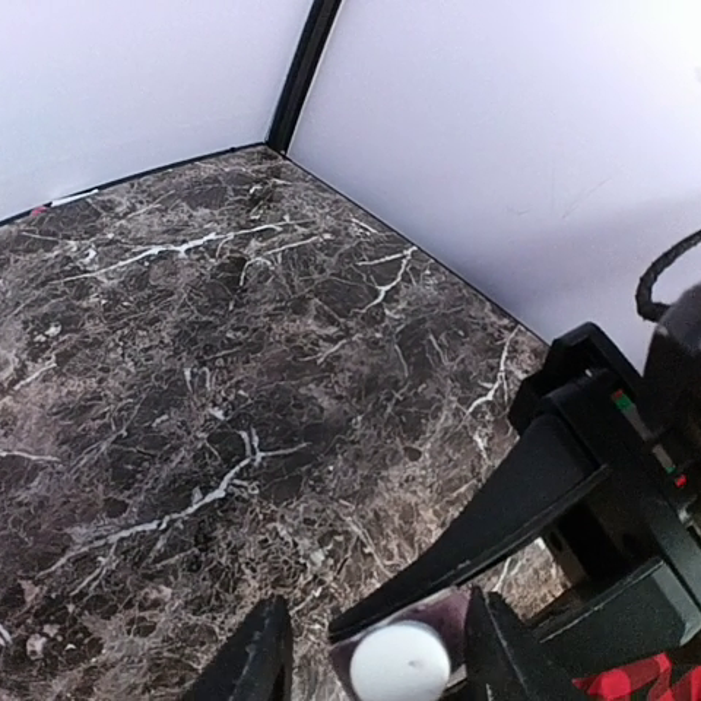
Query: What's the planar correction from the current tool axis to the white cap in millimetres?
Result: 4 millimetres right and 8 millimetres down
